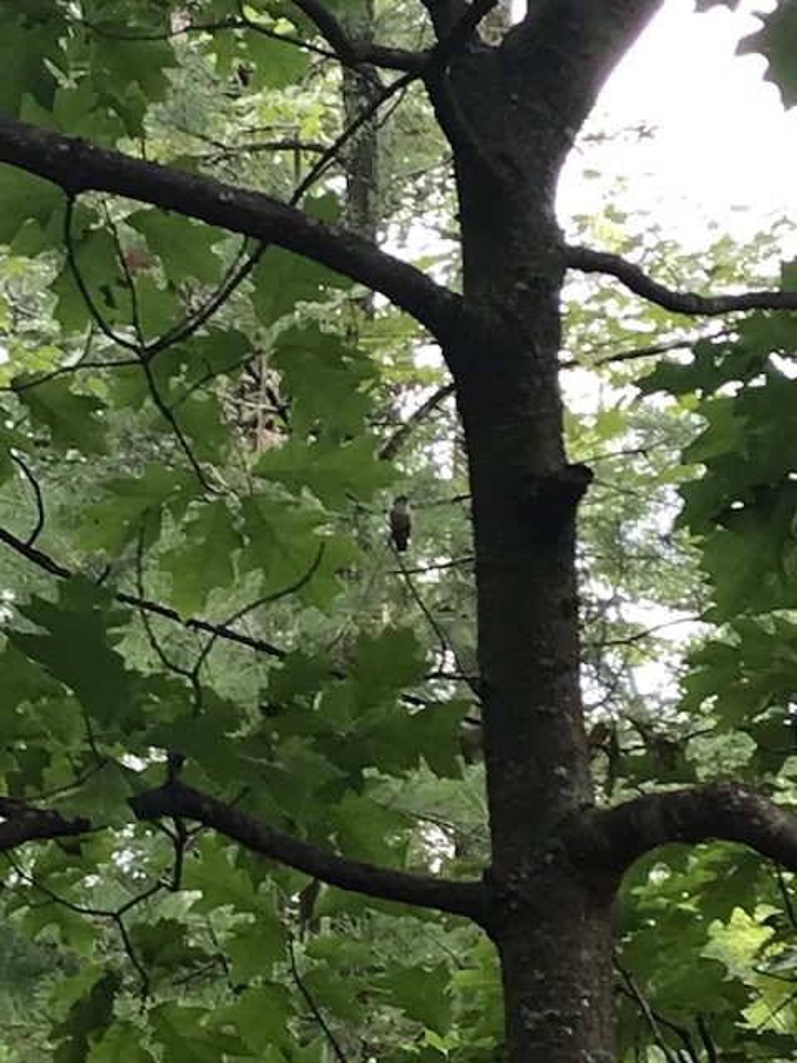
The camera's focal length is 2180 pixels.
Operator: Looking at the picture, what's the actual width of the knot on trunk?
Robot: 0.05 m
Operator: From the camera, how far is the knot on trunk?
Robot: 2.05 m
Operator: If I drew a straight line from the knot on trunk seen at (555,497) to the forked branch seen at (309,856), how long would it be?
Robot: 0.43 m
